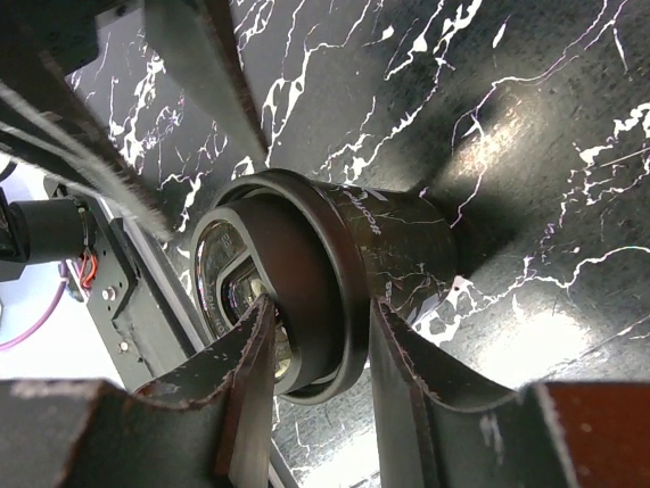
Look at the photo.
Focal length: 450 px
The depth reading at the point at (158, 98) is 37.2 centimetres.
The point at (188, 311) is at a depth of 38.3 centimetres.
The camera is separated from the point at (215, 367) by 8.6 centimetres.
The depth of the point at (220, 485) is 6.9 centimetres.
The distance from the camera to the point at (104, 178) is 15.6 centimetres.
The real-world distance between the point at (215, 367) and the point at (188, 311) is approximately 31.4 centimetres.
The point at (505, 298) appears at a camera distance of 21.2 centimetres.
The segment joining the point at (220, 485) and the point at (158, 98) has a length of 36.4 centimetres.
